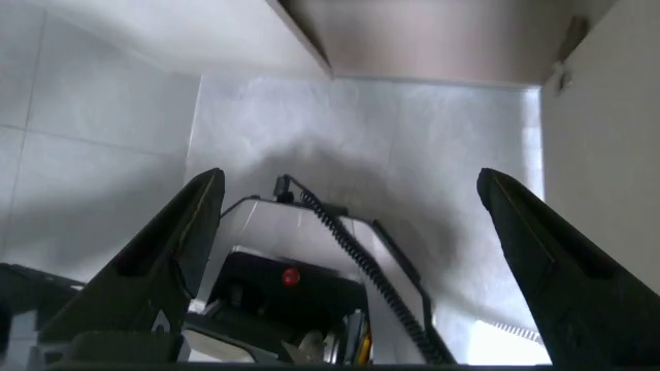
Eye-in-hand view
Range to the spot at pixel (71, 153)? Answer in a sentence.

In this image, the depth of the spot at pixel (71, 153) is roughly 65.3 centimetres.

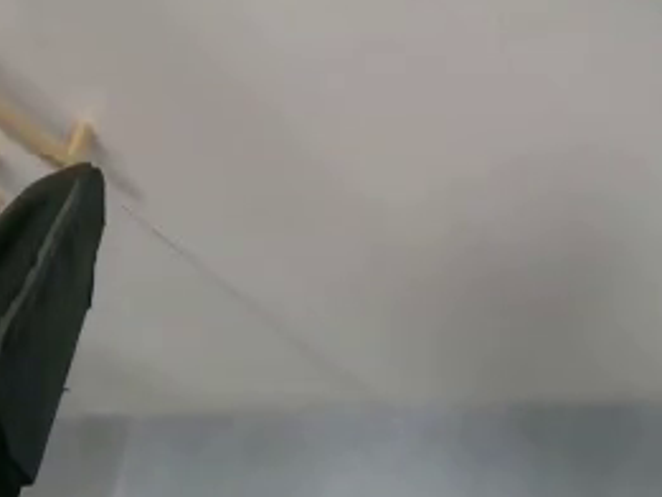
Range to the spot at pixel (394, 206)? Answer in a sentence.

In this image, the depth of the spot at pixel (394, 206) is roughly 48.7 centimetres.

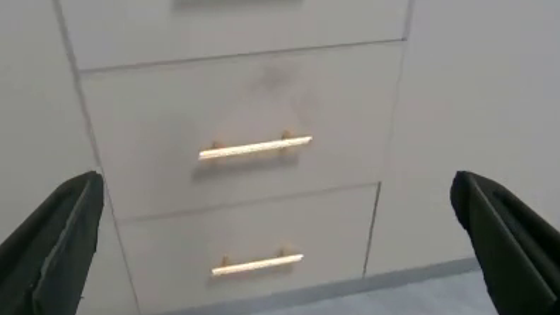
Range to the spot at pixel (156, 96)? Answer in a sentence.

In this image, the depth of the spot at pixel (156, 96) is roughly 58.4 centimetres.

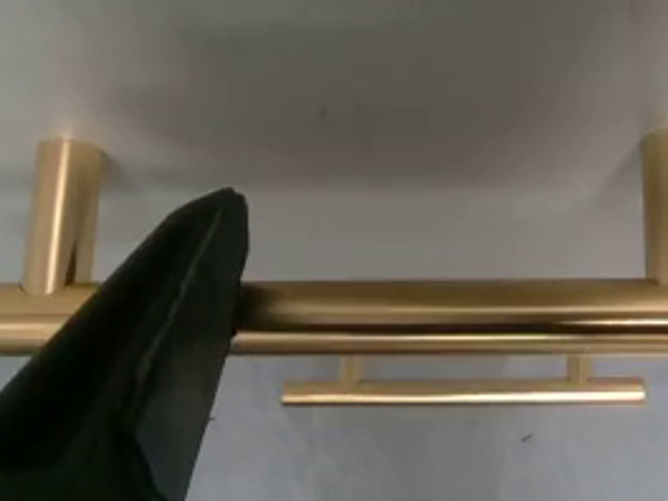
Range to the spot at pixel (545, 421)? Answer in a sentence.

In this image, the depth of the spot at pixel (545, 421) is roughly 50.3 centimetres.

